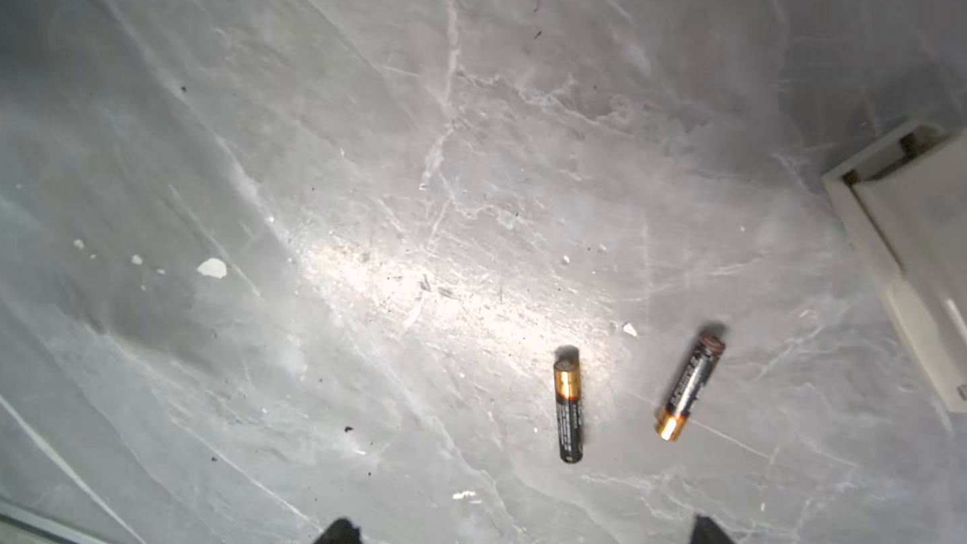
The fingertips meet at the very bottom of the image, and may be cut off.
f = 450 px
Operator: depth of the battery at pixel column 710, row 349
Robot: 16.8 centimeters
Operator: Is the battery at pixel column 710, row 349 right of the gripper or left of it?
Robot: right
